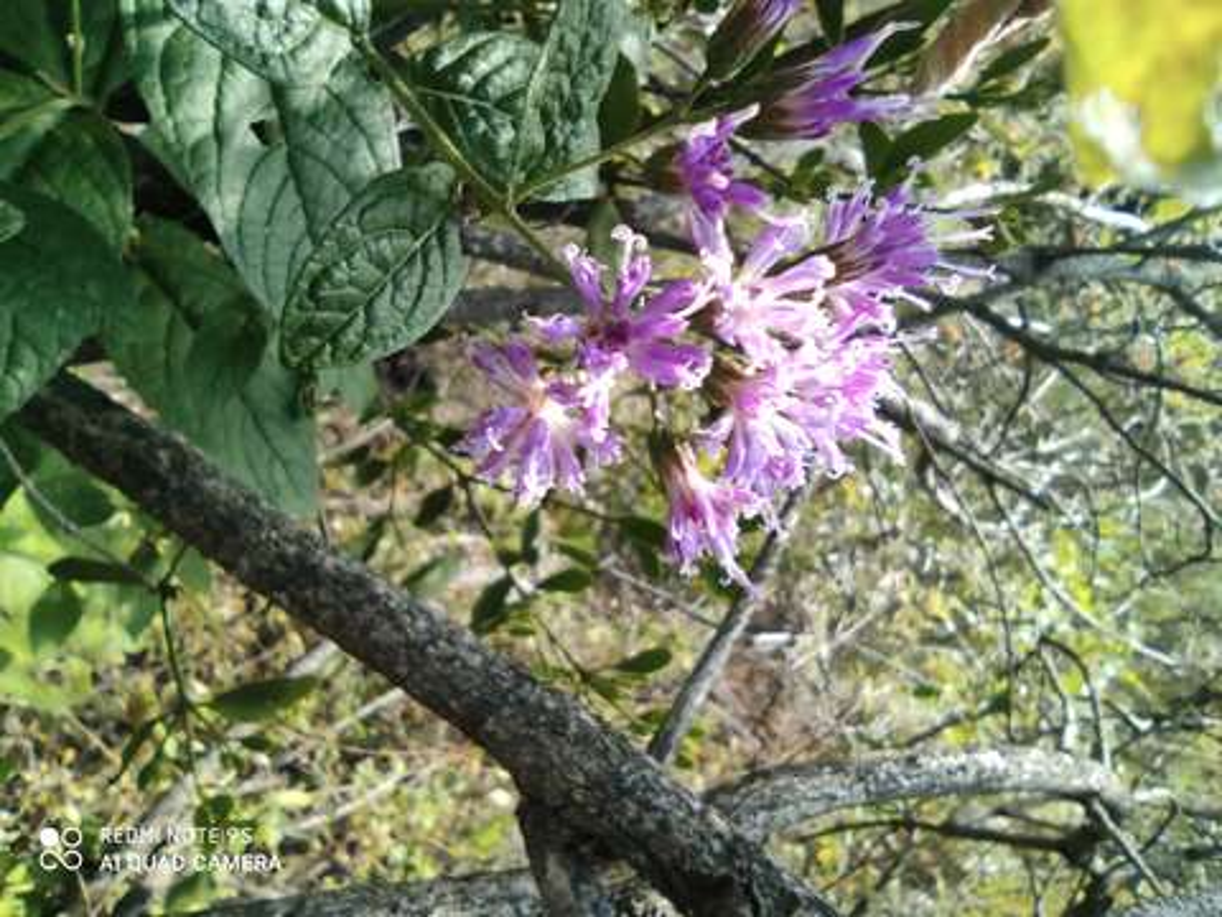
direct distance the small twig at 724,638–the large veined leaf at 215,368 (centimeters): 10
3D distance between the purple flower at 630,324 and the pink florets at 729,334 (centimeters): 1
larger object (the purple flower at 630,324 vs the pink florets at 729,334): pink florets
